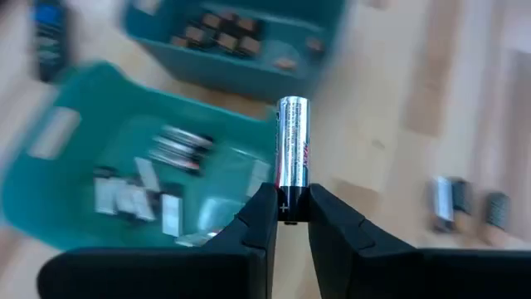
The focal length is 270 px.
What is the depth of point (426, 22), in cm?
31.2
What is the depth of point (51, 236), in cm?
19.4
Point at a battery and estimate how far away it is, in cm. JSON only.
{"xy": [294, 105], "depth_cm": 10.4}
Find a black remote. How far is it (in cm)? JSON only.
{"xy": [51, 16], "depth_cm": 33.1}
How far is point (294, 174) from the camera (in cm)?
9.9
